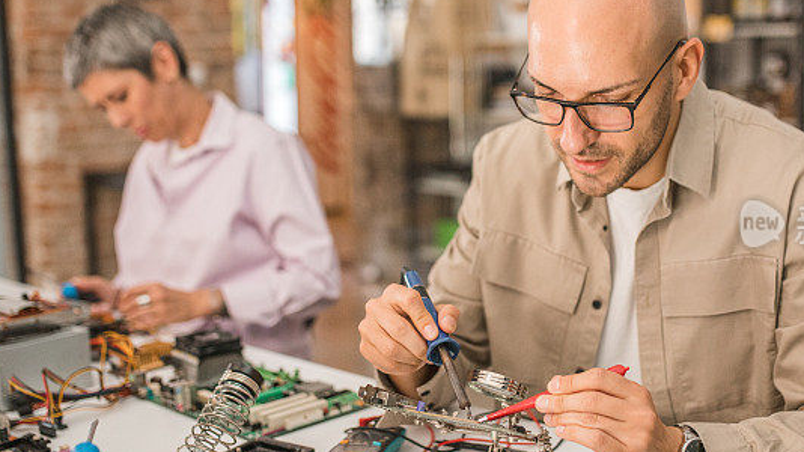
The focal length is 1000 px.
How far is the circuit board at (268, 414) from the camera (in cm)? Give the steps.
Opposite edges: (139, 397), (359, 400)
Real size ≈ 38.4 cm
Apparent size = sqrt((359 - 139)^2 + (400 - 397)^2) = 220 px
Distance = focal length * real size / apparent size = 1000 * 38.4 / 220 = 174.5 cm
